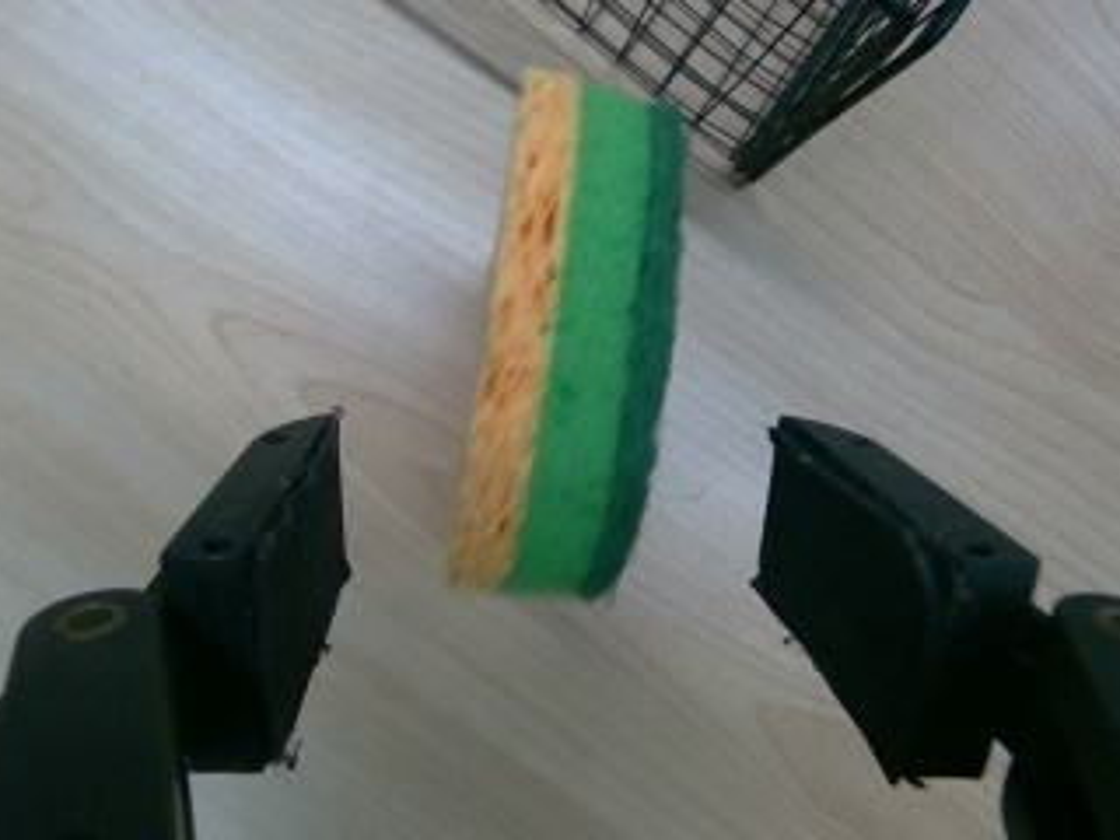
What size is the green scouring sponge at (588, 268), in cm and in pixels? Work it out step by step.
True span ≈ 7.4 cm
Edge pixels: (541, 588), (615, 93)
Span in the image = √((615 - 541)² + (588 - 93)²) = 501 px
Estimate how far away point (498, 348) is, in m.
0.10
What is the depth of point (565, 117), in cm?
11.0
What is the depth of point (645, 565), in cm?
20.2
